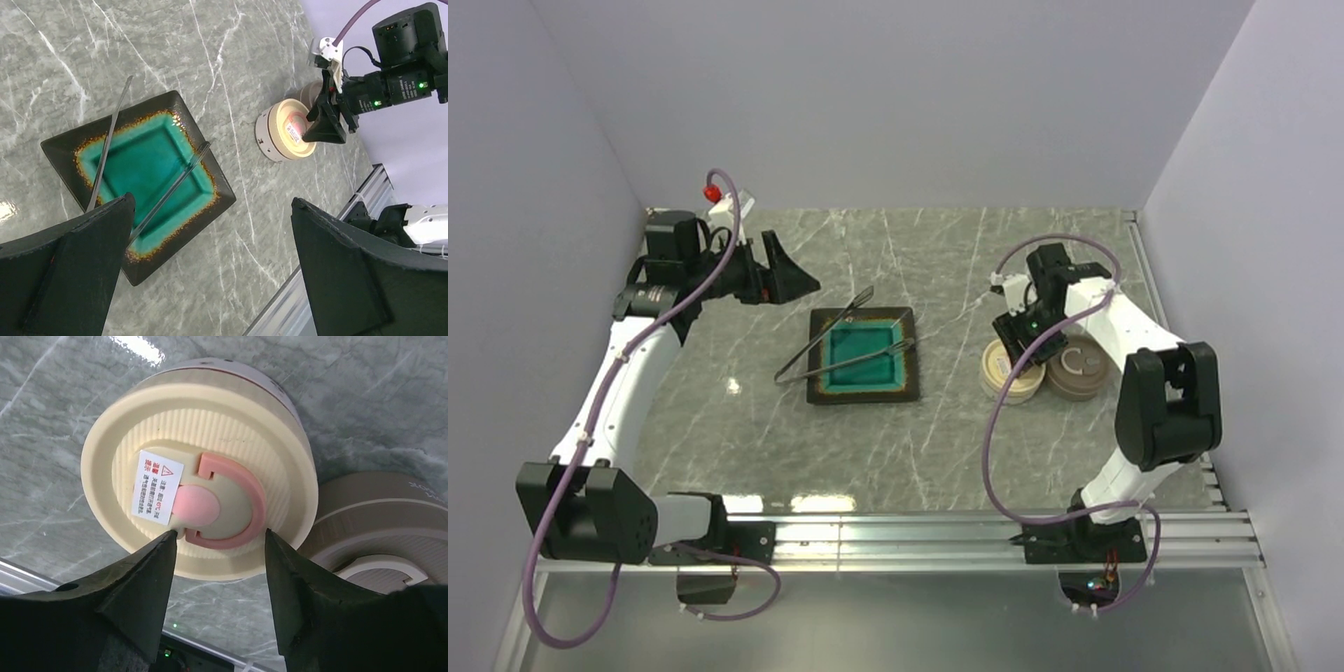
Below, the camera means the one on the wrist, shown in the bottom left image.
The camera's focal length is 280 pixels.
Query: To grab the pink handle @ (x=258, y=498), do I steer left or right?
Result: Right, I think.
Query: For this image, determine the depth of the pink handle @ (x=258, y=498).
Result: The depth is 128 millimetres.
